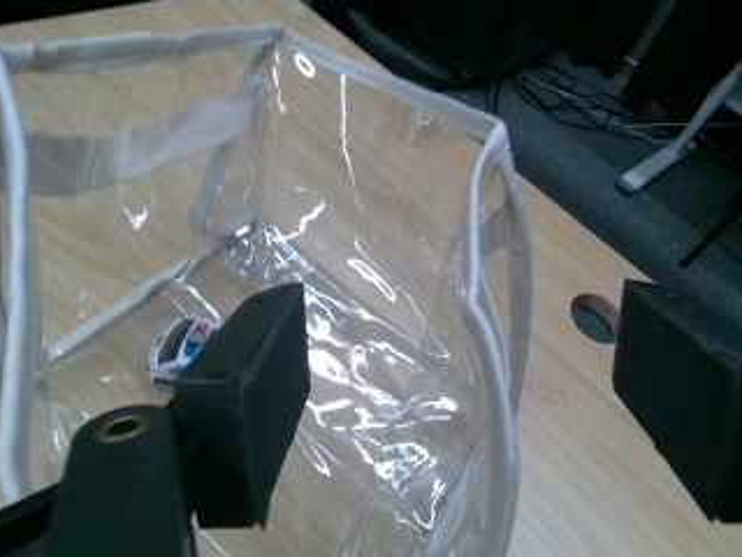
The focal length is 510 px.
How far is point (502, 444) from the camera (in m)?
0.122
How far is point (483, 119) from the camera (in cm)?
20.8
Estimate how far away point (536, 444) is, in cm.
33.8
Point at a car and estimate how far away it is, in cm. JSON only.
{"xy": [186, 335], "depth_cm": 28.4}
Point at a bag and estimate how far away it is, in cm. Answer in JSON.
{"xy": [332, 193], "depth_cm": 42.1}
